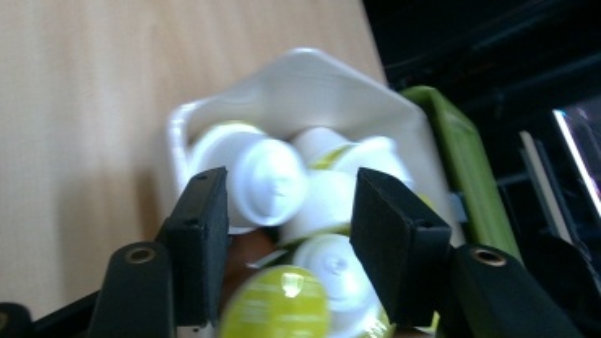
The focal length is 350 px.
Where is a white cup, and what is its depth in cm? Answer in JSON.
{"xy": [260, 160], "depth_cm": 14.7}
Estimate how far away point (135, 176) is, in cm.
19.5
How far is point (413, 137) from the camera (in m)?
0.23
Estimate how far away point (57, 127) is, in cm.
17.0
